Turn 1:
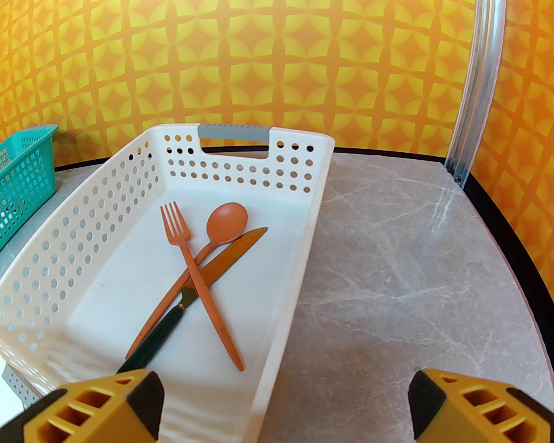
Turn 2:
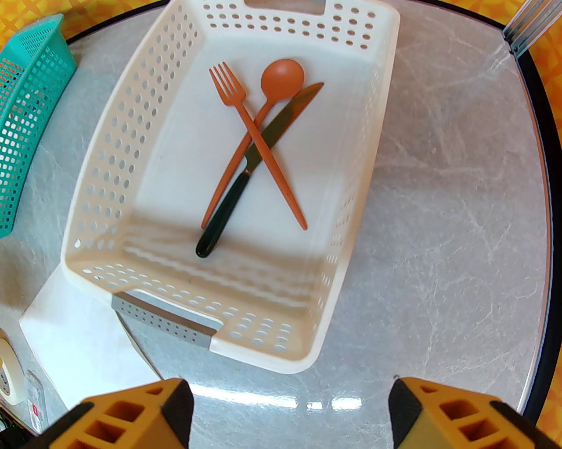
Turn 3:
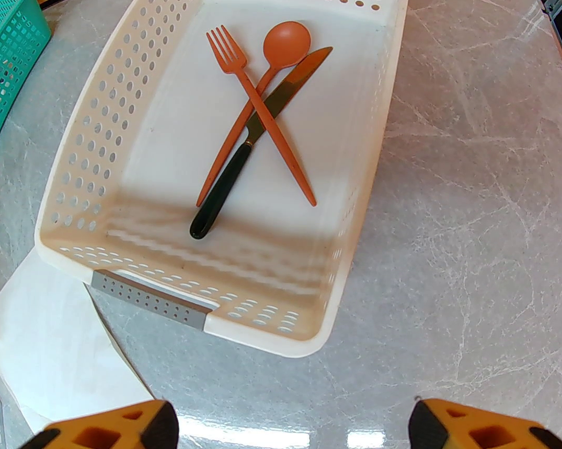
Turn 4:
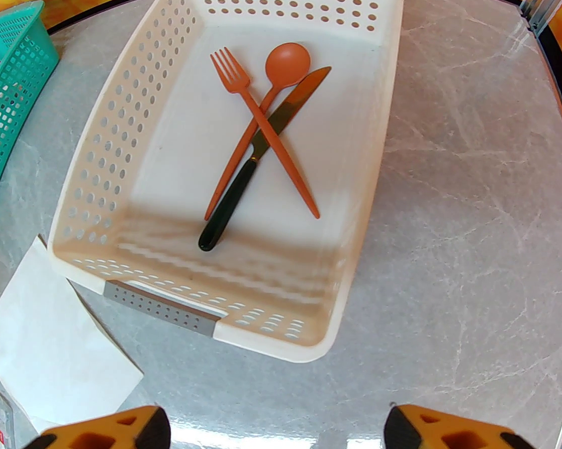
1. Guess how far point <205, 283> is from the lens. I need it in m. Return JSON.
{"result_m": 0.265}
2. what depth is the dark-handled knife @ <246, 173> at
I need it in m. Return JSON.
{"result_m": 0.271}
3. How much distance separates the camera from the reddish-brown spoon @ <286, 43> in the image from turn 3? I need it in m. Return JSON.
{"result_m": 0.265}
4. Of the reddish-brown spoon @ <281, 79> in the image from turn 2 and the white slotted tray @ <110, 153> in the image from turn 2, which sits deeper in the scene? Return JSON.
{"result": "reddish-brown spoon"}
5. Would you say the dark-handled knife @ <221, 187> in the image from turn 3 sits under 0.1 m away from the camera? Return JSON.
{"result": false}
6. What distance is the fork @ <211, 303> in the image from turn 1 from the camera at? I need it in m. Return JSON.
{"result_m": 0.214}
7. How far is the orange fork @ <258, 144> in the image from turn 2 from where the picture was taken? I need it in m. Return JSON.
{"result_m": 0.245}
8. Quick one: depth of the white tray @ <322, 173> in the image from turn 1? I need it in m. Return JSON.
{"result_m": 0.211}
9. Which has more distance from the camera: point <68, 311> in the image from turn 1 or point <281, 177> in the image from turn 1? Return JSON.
{"result": "point <281, 177> in the image from turn 1"}
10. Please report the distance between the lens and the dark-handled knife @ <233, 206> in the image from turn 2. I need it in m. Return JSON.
{"result_m": 0.249}
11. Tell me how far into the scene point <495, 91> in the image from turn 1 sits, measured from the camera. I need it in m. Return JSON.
{"result_m": 0.308}
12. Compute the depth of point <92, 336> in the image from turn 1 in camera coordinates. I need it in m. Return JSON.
{"result_m": 0.189}
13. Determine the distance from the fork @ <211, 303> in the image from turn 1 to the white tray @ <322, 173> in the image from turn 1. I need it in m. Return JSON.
{"result_m": 0.129}
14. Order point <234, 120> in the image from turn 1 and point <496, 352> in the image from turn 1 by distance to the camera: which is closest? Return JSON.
{"result": "point <496, 352> in the image from turn 1"}
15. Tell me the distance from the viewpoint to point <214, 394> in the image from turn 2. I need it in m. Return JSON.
{"result_m": 0.251}
